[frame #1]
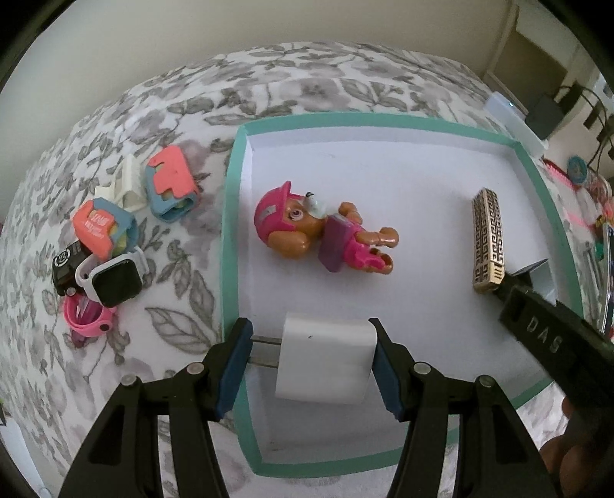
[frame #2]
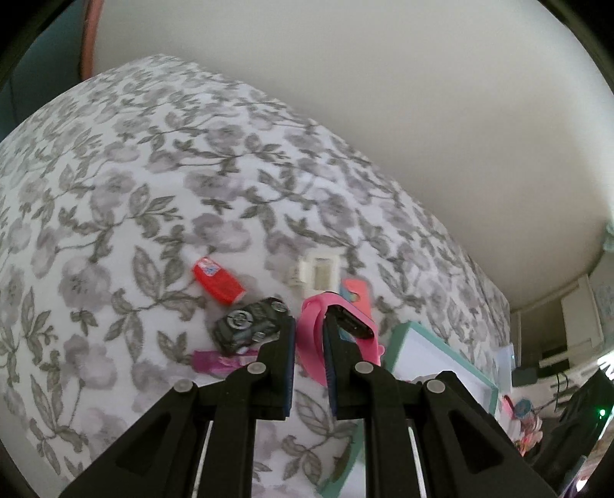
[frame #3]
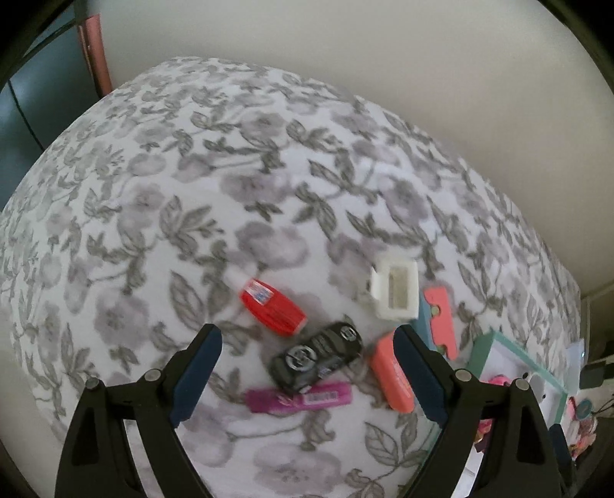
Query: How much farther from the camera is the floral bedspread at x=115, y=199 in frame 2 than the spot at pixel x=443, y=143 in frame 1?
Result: 2.7 centimetres
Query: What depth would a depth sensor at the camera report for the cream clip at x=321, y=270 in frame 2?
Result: 24.6 centimetres
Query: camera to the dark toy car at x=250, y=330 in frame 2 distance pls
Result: 18.4 centimetres
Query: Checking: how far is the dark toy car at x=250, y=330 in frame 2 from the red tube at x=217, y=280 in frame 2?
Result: 5.6 centimetres
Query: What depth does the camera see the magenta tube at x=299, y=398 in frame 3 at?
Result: 15.6 centimetres
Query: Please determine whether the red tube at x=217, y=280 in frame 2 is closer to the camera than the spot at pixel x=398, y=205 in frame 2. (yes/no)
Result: yes
